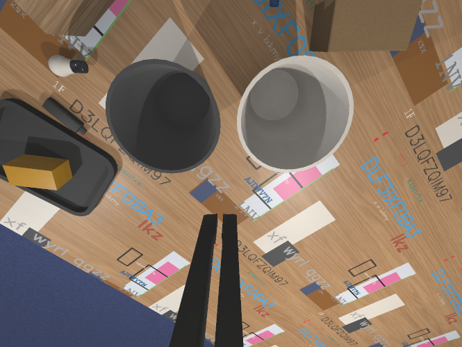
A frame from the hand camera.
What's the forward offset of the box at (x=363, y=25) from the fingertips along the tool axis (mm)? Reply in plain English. Something like 116 millimeters.
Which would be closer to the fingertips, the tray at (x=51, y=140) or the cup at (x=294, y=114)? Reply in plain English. The cup — that one's closer.
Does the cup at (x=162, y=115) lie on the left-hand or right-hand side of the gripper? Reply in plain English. Left, that's it.
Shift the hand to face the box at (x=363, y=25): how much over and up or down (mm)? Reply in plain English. Shift it 108 millimeters right and 98 millimeters up.
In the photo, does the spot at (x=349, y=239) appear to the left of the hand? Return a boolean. False
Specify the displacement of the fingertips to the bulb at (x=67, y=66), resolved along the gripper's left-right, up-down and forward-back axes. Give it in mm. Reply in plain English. Head 157 millimeters left, 67 millimeters up and 154 millimeters forward.
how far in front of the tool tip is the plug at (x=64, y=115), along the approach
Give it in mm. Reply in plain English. 162 millimeters or so.
